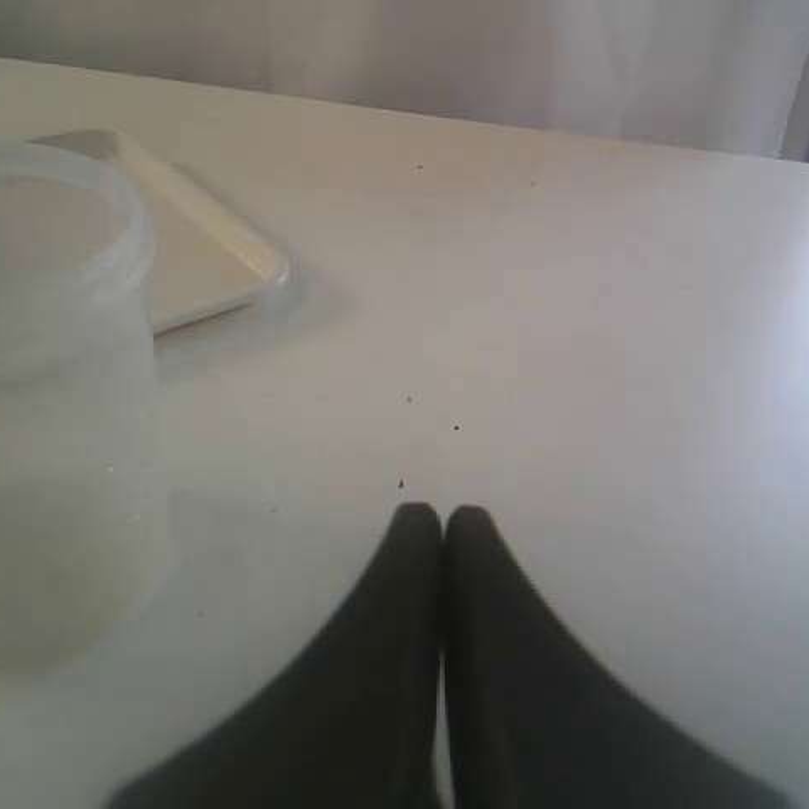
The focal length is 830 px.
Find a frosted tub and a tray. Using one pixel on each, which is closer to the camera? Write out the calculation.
Frosted tub: at (17, 388), depth ≈ 17.7 cm
Tray: at (209, 255), depth ≈ 41.9 cm
Comparison: 17.7 < 41.9
Closer: frosted tub
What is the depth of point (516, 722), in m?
0.07
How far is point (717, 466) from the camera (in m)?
0.33
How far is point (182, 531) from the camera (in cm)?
27.8
